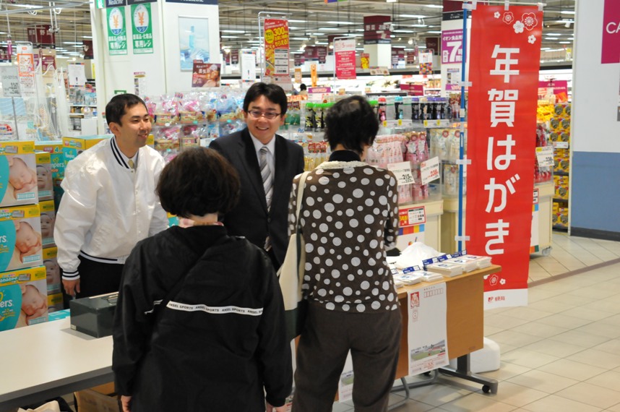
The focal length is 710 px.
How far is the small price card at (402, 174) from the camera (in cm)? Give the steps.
Endpoints: (398, 162), (403, 185)
True size ≈ 20.5 cm
Size in pixels = √((403 − 398)² + (185 − 162)²) = 24 px
Depth = focal length × true size ÷ size in pixels = 710 × 20.5 ÷ 24 = 606.5 cm
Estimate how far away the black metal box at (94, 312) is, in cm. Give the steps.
Endpoints: (69, 305), (116, 305)
True size ≈ 20.5 cm
Size in pixels = 116 − 69 = 47 px
Depth = focal length × true size ÷ size in pixels = 710 × 20.5 ÷ 47 = 309.7 cm
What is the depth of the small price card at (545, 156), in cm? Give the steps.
Endpoints: (545, 146), (545, 167)
True size ≈ 24.1 cm
Size in pixels = 167 − 146 = 21 px
Depth = focal length × true size ÷ size in pixels = 710 × 24.1 ÷ 21 = 814.8 cm
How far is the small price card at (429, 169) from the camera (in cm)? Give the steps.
Endpoints: (438, 156), (422, 185)
True size ≈ 25.3 cm
Size in pixels = √((438 − 422)² + (185 − 156)²) = 33 px
Depth = focal length × true size ÷ size in pixels = 710 × 25.3 ÷ 33 = 544.3 cm
